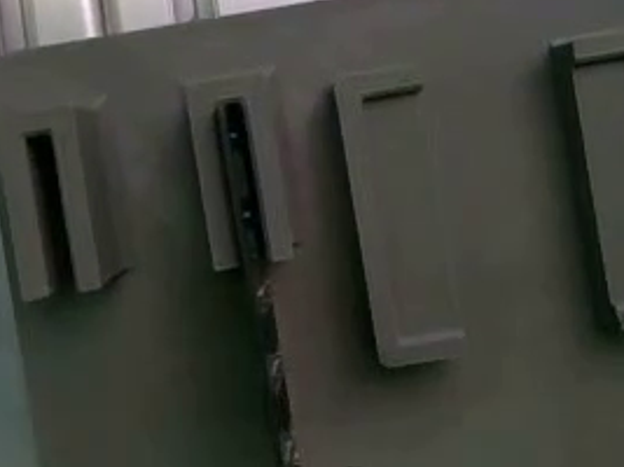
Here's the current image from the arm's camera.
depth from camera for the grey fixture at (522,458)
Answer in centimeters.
Approximately 20.3 centimeters.
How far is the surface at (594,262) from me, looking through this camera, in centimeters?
Approximately 19.6 centimeters.
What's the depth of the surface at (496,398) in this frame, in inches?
Approximately 7.9 inches.
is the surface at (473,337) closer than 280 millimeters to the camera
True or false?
True.
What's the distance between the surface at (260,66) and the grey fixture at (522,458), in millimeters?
Approximately 99 millimeters.
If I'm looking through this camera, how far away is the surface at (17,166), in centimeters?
Approximately 16.7 centimeters.
